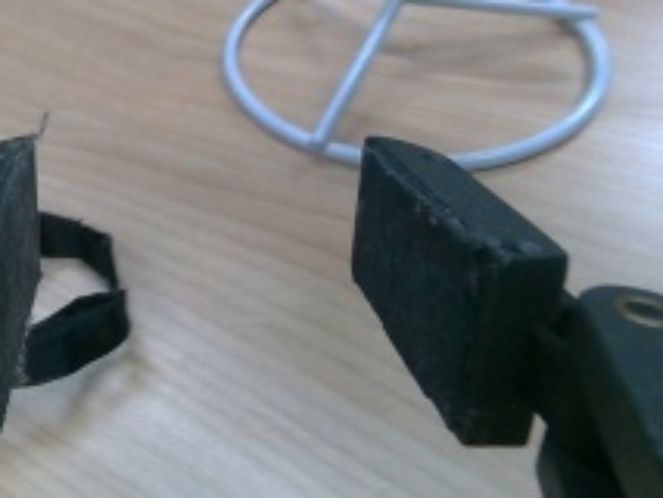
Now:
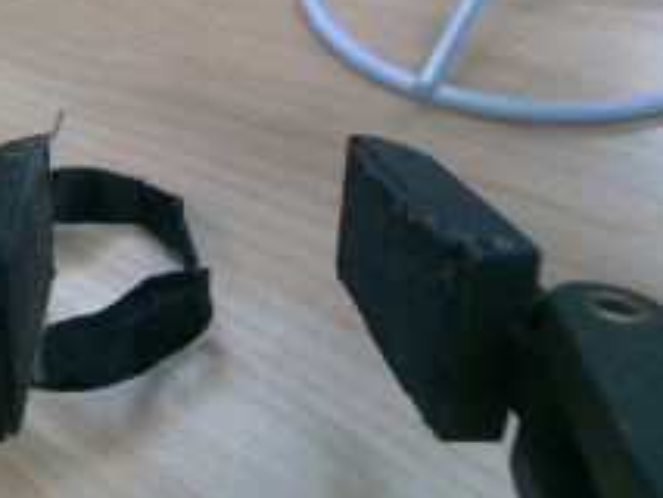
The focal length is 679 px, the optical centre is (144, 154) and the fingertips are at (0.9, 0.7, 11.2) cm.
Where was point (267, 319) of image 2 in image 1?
[178, 334]
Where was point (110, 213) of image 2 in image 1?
[55, 249]
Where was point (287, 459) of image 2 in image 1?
[187, 443]
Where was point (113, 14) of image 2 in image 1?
[67, 81]
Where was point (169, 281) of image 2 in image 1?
[94, 300]
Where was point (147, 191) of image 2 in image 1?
[84, 230]
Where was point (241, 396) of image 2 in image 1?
[153, 395]
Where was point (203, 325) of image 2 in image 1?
[122, 337]
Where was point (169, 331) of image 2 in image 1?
[93, 341]
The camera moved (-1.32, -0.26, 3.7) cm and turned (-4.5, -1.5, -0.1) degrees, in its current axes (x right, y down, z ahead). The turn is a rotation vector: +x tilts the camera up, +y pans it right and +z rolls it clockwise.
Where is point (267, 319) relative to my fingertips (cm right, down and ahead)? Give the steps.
Same point in image 1: (178, 334)
Lens distortion: small
Without the rotation = (178, 334) rotated by (4.5, 1.5, 0.1) degrees = (195, 278)
Parallax in x = 195 - 267 = -72 px
Pixels from centre = 195 - 144 = 51 px
Depth = (focal length * move right - pixels from centre * move ahead) / parallax = (679 * (-1.32) - 51 * 3.7) / (-72) = (-896.28 - 188.7) / (-72) = -1084.98 / (-72) = 15.1 cm
Right of the camera = (x - centre x) * depth / focal length = (267 - 144) * 15.1 / 679 = 2.7 cm
Down from the camera = (y - centre y) * depth / focal length = (319 - 154) * 15.1 / 679 = 3.7 cm
From the fingertips = (right, down, depth) - fingertips = (2.7, 3.7, 15.1) - (0.9, 0.7, 11.2) = (1.8, 3.0, 3.9) cm
Between the fingers? no
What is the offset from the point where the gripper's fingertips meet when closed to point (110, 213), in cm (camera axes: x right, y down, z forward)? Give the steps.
Same point in image 1: (55, 249)
Lens distortion: small
Without the rotation = (55, 249) rotated by (4.5, 1.5, 0.1) degrees = (74, 195)
Parallax in x = 74 - 110 = -36 px
Pixels from centre = 74 - 144 = -70 px
Depth = (focal length * move right - pixels from centre * move ahead) / parallax = (679 * (-1.32) - (-70) * 3.7) / (-36) = (-896.28 - (-259)) / (-36) = -637.28 / (-36) = 17.7 cm
Right of the camera = (x - centre x) * depth / focal length = (110 - 144) * 17.7 / 679 = -0.9 cm
Down from the camera = (y - centre y) * depth / focal length = (213 - 154) * 17.7 / 679 = 1.5 cm
From the fingertips = (right, down, depth) - fingertips = (-0.9, 1.5, 17.7) - (0.9, 0.7, 11.2) = (-1.8, 0.8, 6.5) cm
Between the fingers? no
